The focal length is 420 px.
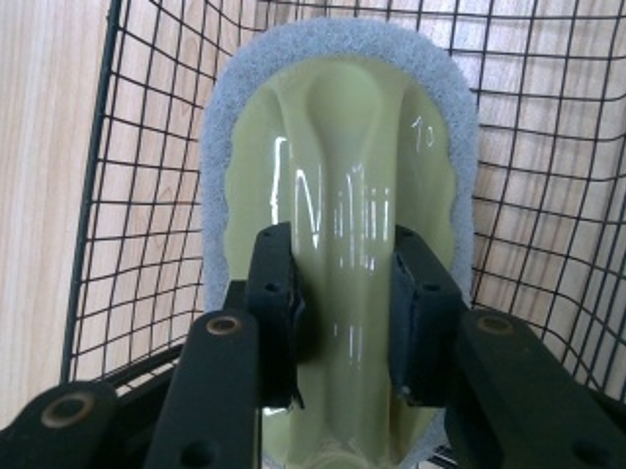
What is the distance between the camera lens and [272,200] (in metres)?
0.10

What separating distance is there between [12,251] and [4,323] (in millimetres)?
50

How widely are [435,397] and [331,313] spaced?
0.03 metres

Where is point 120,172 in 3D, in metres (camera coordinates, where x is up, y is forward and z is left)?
(0.033, 0.218, 0.102)

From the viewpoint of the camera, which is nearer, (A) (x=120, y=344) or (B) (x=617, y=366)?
(B) (x=617, y=366)

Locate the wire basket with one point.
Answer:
[564, 147]

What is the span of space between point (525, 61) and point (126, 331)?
0.728 feet

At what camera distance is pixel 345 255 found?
0.09 metres

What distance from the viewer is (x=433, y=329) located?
77 mm

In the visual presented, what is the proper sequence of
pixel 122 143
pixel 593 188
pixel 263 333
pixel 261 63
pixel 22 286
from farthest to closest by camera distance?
pixel 22 286 → pixel 122 143 → pixel 593 188 → pixel 261 63 → pixel 263 333

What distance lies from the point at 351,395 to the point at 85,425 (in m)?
0.05

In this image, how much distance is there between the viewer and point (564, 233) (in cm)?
15.2

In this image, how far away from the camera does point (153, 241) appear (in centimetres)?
21.3

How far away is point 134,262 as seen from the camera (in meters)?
0.22

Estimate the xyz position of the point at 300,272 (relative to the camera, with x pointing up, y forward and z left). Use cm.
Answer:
(-0.8, 8.7, 0.3)

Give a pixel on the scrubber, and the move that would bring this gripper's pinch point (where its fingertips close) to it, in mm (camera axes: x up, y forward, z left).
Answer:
[337,127], offset (28, -27, -1)

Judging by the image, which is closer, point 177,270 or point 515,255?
point 515,255

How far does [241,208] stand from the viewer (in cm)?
10.5

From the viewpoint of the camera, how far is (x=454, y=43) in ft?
0.53
